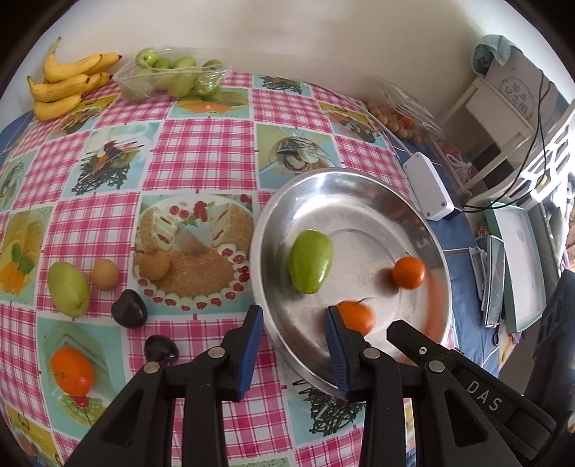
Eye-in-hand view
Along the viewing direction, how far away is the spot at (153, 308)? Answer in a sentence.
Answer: The z-distance from the camera to the spot at (153, 308) is 5.9 inches.
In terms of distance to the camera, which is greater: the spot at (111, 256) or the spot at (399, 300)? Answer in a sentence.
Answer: For the spot at (111, 256) versus the spot at (399, 300), the deeper object is the spot at (399, 300).
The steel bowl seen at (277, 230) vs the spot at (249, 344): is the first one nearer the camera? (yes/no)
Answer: no
